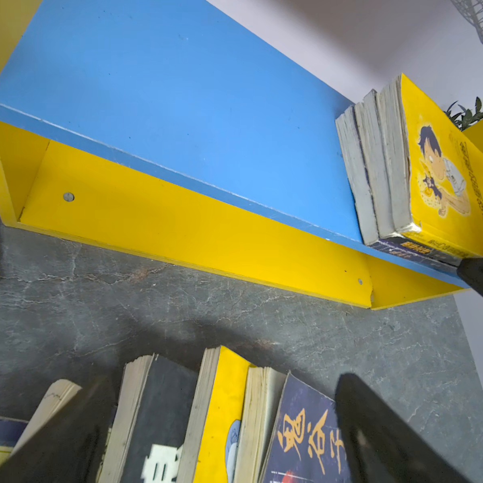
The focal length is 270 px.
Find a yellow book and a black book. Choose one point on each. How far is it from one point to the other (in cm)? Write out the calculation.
Yellow book: at (448, 208), depth ≈ 24.6 cm
Black book: at (143, 453), depth ≈ 17.9 cm
Gap across the image ≈ 30.4 cm
Depth gap = 24.6 - 17.9 = 6.7 cm
Straight-line distance = sqrt(gap across the image^2 + depth gap^2) = sqrt(30.4^2 + 6.7^2) = 31.1 cm
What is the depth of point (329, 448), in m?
0.267
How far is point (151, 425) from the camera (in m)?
0.188
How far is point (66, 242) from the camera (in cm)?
26.0
